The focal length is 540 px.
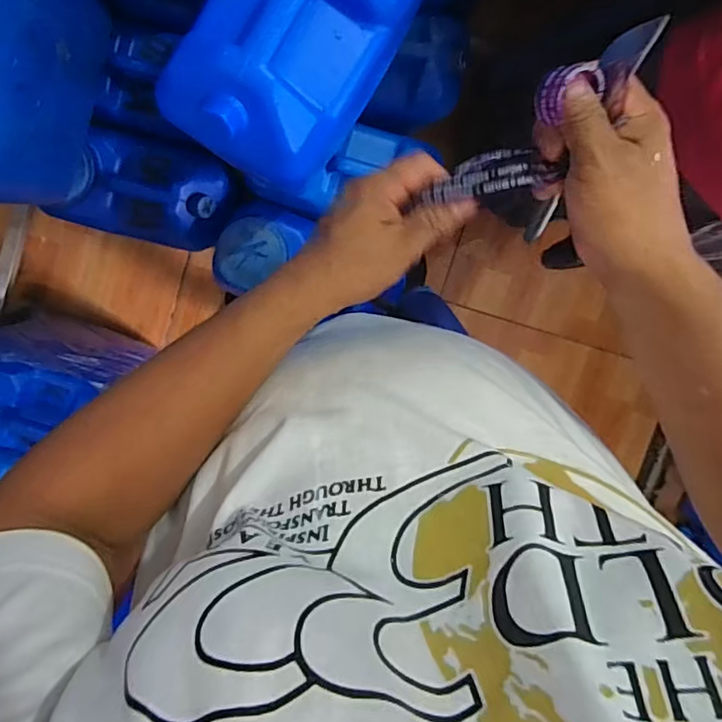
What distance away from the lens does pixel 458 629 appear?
234mm

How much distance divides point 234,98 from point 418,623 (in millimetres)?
386

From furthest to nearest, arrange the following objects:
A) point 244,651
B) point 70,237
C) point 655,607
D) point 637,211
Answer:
point 70,237, point 637,211, point 655,607, point 244,651

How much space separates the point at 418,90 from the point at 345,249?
0.648m

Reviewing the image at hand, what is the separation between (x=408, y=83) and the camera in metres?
0.837

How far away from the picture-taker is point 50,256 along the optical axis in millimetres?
1206

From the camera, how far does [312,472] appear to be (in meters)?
0.301

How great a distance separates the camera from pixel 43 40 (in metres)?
0.523

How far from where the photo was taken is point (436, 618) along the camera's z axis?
9.46 inches

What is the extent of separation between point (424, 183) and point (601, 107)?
0.104 m

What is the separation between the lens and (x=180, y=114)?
1.458 ft

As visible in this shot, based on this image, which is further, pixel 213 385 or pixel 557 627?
pixel 213 385

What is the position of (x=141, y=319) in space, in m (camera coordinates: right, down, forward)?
(-0.553, -0.109, 1.296)

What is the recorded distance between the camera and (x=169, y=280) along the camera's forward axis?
50.68 inches

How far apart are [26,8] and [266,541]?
58.2 cm

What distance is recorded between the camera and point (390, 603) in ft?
0.798

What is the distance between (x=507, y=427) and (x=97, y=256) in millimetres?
1207

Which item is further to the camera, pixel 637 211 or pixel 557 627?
pixel 637 211

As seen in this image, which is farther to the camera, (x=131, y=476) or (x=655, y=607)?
(x=131, y=476)

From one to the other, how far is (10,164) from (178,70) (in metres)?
0.304

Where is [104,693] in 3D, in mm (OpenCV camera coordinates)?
(-90, 112, 199)

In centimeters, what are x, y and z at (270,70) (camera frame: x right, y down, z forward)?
(-7.5, -24.0, 40.7)

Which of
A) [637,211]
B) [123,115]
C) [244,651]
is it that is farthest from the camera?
[123,115]
